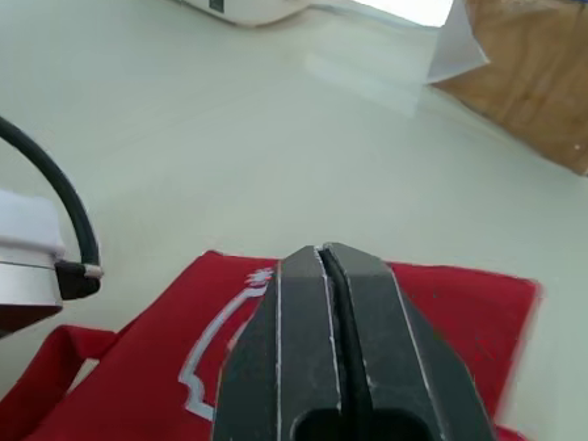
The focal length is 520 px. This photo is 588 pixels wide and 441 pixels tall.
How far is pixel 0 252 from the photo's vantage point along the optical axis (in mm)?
125

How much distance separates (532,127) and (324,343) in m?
0.42

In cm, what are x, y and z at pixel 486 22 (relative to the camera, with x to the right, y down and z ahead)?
(15.5, -16.0, 42.6)

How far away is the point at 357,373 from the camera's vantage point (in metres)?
0.06

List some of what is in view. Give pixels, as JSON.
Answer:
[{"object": "red fabric", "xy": [133, 419]}]

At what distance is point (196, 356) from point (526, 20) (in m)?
0.37

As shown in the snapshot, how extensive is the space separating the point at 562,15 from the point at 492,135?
10.3cm

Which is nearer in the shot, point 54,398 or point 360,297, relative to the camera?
point 360,297

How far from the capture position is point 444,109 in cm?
46.8

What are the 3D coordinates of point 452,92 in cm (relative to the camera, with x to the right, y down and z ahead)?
(14.1, -11.5, 46.9)

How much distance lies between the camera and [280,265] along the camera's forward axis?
0.08 meters

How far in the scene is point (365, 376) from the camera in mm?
61

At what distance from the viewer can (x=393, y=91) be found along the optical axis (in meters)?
0.48

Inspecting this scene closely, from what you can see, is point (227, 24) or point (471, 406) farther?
point (227, 24)

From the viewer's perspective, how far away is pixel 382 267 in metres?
0.08

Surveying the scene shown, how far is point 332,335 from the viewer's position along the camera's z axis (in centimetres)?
6.7

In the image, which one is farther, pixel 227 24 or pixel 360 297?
pixel 227 24

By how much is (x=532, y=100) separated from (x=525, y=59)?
3.2 cm
